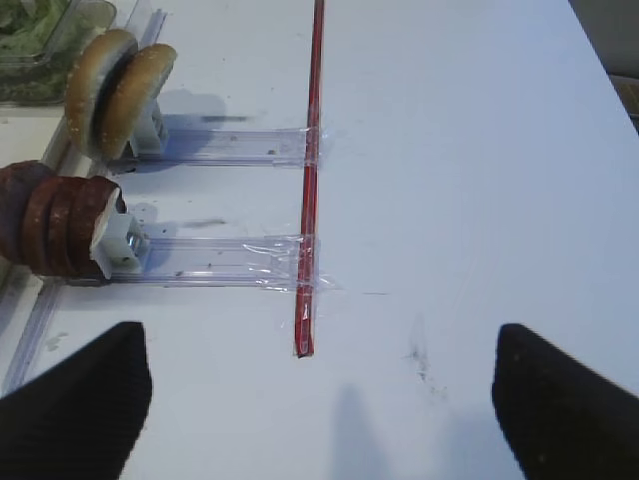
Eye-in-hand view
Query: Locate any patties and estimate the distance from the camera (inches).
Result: (x=54, y=233), 11 inches
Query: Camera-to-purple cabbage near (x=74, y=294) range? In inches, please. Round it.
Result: Not found.
